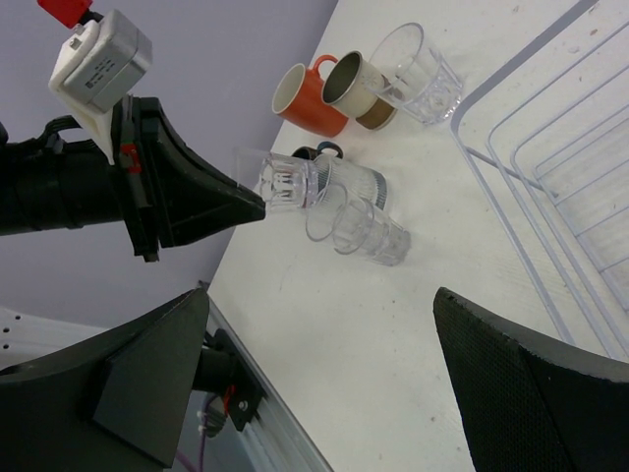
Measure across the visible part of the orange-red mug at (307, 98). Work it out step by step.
Real size ~ 10.0 cm
Opposite edges: (301, 63), (313, 131)
Apparent size = sqrt((313 - 301)**2 + (131 - 63)**2) = 69 px
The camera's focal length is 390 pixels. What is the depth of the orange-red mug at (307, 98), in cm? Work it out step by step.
Distance = focal length * real size / apparent size = 390 * 10.0 / 69 = 56.5 cm
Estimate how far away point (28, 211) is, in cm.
23.6
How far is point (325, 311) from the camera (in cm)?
50.1
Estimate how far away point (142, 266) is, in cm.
78.8
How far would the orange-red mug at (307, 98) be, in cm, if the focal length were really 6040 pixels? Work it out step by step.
Distance = focal length * real size / apparent size = 6040 * 10.0 / 69 = 875.4 cm
